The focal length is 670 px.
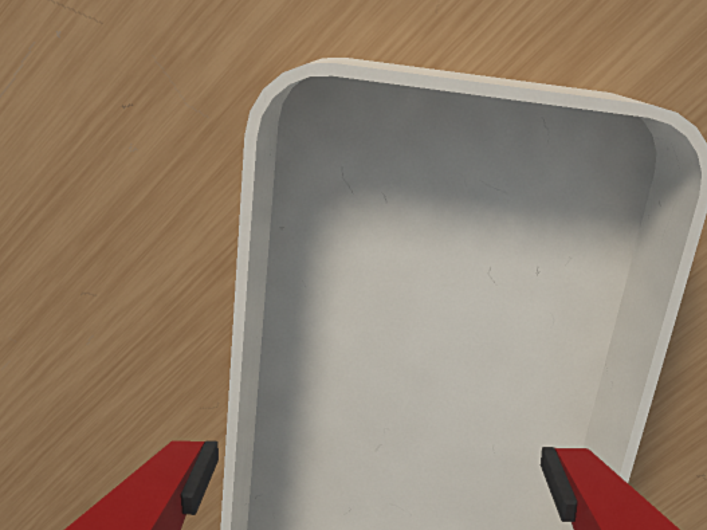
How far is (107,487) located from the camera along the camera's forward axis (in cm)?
23.5

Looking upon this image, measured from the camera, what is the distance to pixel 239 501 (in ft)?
0.68

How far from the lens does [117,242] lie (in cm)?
20.5

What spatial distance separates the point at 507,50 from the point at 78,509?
0.678 feet

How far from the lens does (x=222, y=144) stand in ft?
0.64

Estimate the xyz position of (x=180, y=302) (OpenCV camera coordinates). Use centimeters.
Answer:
(-5.3, 1.2, 21.1)

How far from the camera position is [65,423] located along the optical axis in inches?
8.97

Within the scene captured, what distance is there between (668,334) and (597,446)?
50 millimetres

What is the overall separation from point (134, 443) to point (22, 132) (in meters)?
0.10

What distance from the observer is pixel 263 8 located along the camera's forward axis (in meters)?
0.18

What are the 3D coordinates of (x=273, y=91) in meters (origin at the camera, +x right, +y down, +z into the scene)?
(-0.018, -0.040, 0.156)

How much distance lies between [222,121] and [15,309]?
9.1cm

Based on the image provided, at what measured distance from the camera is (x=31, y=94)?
0.19 m

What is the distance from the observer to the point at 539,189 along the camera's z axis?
0.19 meters

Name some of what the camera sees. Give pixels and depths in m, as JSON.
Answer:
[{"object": "tray", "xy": [446, 306], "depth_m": 0.202}]
